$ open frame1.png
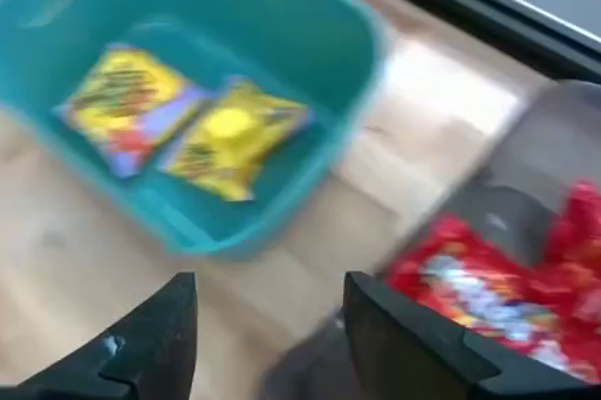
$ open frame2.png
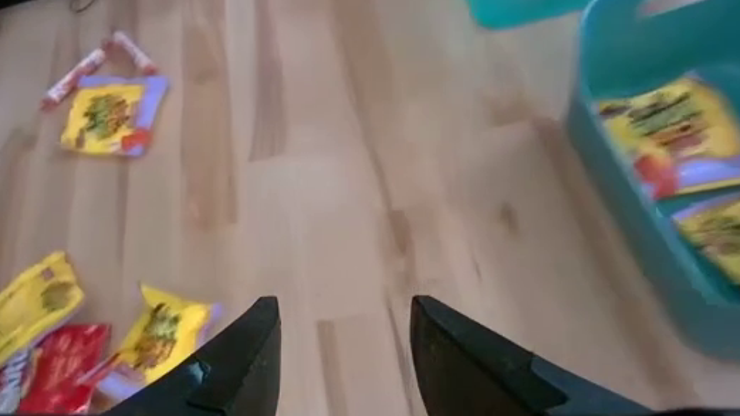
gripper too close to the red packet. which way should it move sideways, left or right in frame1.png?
left
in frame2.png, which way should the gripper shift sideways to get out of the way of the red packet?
right
